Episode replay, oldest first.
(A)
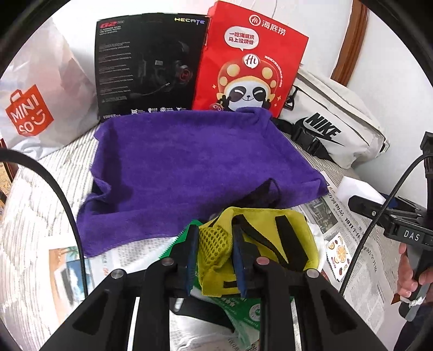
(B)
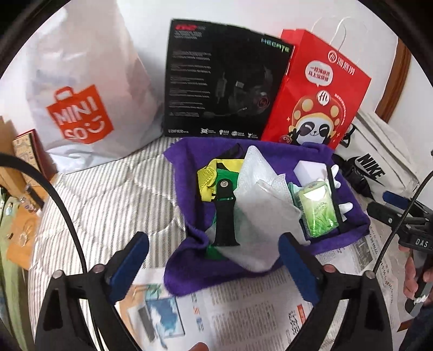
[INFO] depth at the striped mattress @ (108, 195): 22.0 cm
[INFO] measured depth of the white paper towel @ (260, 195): 20.5 cm
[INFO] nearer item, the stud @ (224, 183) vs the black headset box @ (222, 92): the stud
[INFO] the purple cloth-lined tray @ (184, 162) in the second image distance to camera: 23.4 cm
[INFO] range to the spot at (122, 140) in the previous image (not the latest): 24.2 cm
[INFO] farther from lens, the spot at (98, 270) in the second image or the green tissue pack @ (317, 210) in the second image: the green tissue pack @ (317, 210) in the second image
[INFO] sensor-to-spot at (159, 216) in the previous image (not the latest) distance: 15.4 cm
